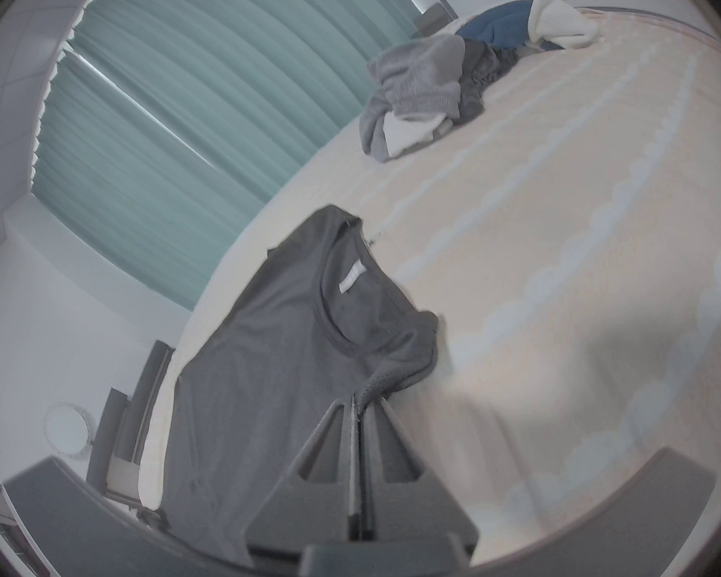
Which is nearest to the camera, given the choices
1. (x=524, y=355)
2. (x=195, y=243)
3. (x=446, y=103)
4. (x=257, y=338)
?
(x=524, y=355)

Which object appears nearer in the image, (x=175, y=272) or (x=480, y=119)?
(x=480, y=119)

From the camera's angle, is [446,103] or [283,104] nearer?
[446,103]

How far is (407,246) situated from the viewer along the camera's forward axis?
18.4cm

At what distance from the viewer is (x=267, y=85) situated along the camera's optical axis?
983 millimetres

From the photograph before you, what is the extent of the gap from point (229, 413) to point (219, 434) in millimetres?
34

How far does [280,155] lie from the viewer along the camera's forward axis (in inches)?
51.46

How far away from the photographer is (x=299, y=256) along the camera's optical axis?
0.315 m

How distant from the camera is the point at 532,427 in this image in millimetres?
71

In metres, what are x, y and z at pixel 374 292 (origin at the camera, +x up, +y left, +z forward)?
(-0.003, -0.011, 0.171)

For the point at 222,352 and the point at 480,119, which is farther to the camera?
the point at 222,352

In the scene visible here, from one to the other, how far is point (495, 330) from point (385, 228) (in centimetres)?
14.8

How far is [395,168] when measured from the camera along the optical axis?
27.9 cm

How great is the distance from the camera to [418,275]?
160 millimetres

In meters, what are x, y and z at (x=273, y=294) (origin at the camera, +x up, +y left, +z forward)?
(-0.010, 0.128, 0.313)

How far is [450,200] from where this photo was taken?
0.178 metres

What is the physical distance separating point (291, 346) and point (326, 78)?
1.572 meters

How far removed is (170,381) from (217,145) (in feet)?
4.807

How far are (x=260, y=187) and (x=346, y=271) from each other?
5.223 ft

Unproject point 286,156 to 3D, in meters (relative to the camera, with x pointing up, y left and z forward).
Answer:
(0.901, 0.500, 1.318)

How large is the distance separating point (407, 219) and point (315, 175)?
0.559m

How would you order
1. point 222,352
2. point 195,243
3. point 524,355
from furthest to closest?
point 195,243, point 222,352, point 524,355

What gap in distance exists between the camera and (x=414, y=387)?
0.113 metres
